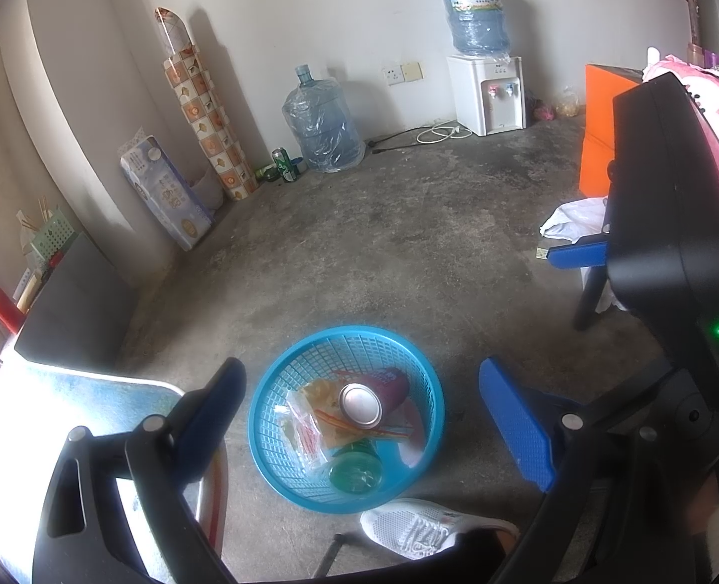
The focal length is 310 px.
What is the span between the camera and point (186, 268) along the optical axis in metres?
1.056

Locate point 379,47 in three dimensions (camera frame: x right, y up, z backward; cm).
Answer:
(8.3, 104.5, -101.0)

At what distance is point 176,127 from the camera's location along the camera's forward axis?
45.31 inches

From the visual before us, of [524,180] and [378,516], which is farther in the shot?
[524,180]

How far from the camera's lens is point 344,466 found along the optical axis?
1.035 feet

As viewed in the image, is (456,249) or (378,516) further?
(456,249)

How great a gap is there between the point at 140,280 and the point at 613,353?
1.601 m

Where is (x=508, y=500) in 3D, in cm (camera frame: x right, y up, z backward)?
(22.9, -32.8, -35.3)

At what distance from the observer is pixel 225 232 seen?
1.136 metres

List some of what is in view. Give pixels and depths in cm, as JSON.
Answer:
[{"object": "basket", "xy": [272, 409], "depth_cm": 38.6}, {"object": "can", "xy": [374, 399], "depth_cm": 34.3}]

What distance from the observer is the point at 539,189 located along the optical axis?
0.792 metres

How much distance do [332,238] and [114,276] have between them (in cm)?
87.5

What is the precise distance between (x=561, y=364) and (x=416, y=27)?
4.475 ft

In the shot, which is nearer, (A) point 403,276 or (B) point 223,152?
(A) point 403,276

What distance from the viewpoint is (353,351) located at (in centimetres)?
43.2

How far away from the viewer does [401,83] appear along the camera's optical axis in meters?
1.135

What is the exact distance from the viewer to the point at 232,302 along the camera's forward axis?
2.751ft

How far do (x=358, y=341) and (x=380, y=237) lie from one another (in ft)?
1.571
